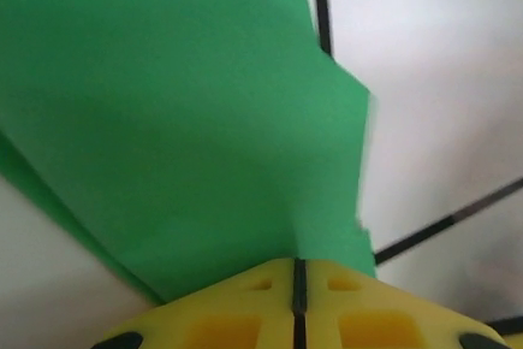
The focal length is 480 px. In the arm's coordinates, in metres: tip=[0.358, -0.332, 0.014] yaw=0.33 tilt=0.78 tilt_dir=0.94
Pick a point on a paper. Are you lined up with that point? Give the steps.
Paper: at (153, 82)
Going straight down, the gripper lands at: (290, 275)
Gap right in the picture ≈ -0.029 m
Gap up in the picture ≈ 0.039 m
Picture right, in the arm's axes = (cos(yaw), sin(yaw)) = (cos(0.33), sin(0.33)) = (0.946, 0.324)
Picture up, in the arm's axes = (-sin(yaw), cos(yaw)) = (-0.324, 0.946)
Move = gap right * picture right + gap up * picture up = -0.029 * (0.946, 0.324) + 0.039 * (-0.324, 0.946) = (-0.040, 0.027) m
Goal = tip + move = (0.358, -0.332) + (-0.040, 0.027) = (0.318, -0.305) m
Length of the move = sqrt((-0.040)^2 + 0.027^2) = 0.048 m
Lined up (within 0.02 m)? 0.048 >= 0.02, so no
